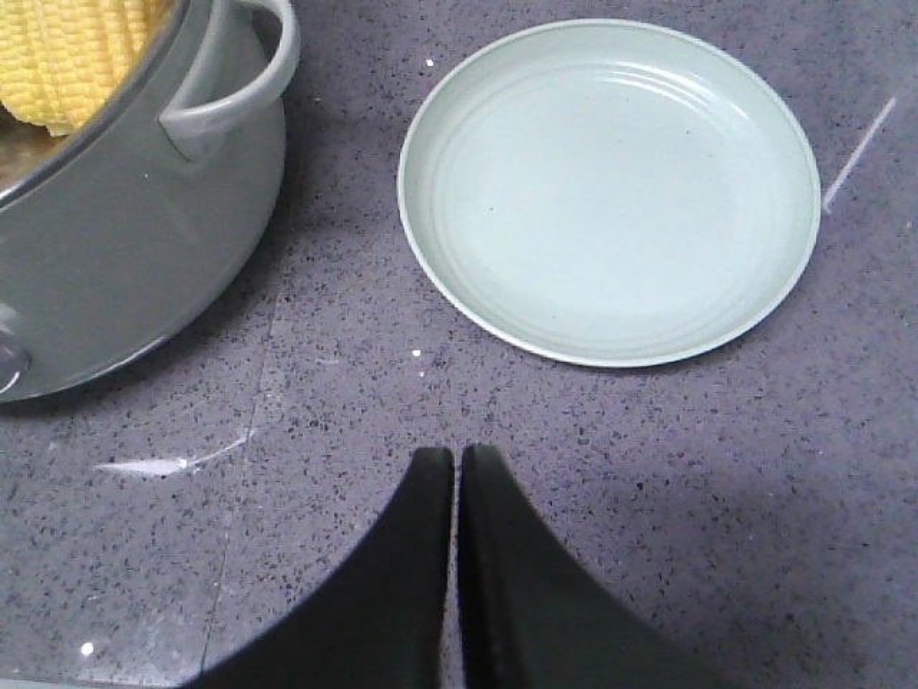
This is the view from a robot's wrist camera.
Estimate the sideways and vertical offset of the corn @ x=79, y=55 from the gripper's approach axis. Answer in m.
Left: 0.138 m, then up: 0.067 m
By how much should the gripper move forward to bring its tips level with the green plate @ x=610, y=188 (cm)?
Around 25.5 cm
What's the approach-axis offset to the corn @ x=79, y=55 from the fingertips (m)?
Around 0.185 m
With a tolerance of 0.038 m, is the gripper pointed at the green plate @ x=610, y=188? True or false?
False
